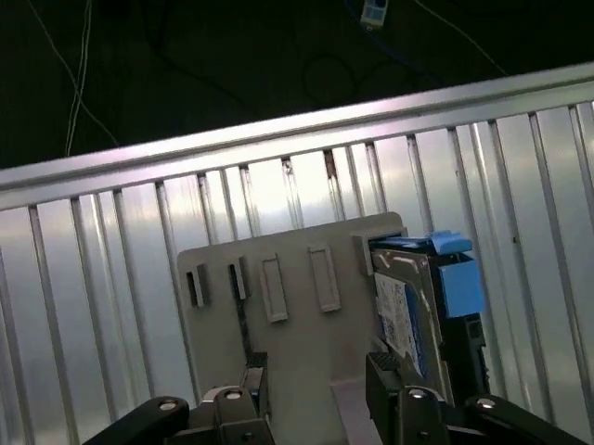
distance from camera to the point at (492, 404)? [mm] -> 109 mm
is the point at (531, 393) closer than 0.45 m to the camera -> Yes
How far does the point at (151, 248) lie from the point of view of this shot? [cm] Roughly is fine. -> 34 cm
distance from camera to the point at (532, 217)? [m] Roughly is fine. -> 0.35 m
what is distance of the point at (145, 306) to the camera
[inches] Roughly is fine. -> 13 in
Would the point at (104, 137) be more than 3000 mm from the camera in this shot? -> No
